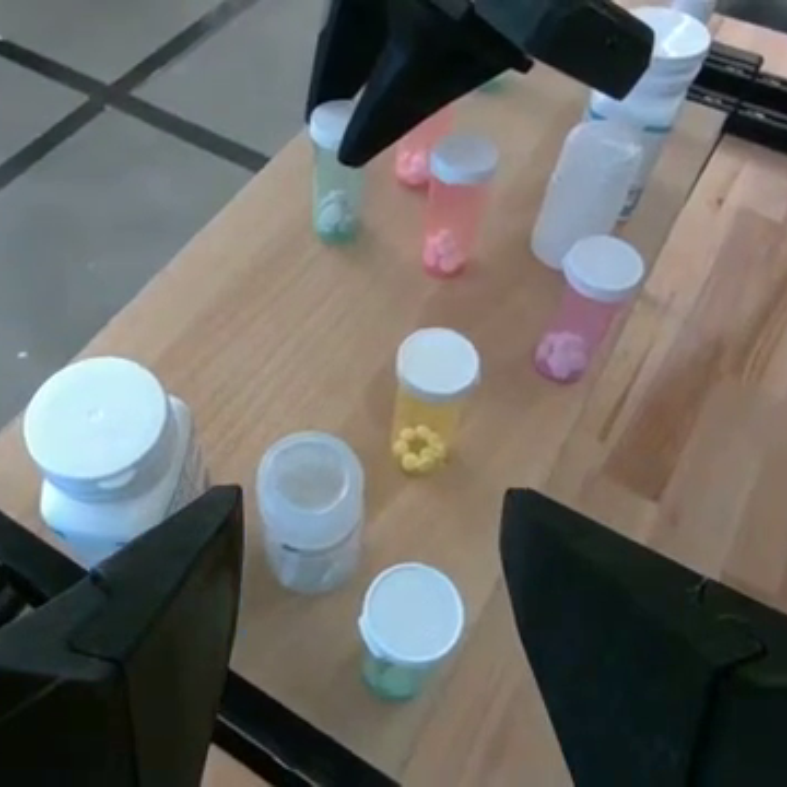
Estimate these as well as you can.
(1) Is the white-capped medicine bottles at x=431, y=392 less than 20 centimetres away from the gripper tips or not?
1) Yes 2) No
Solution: 1
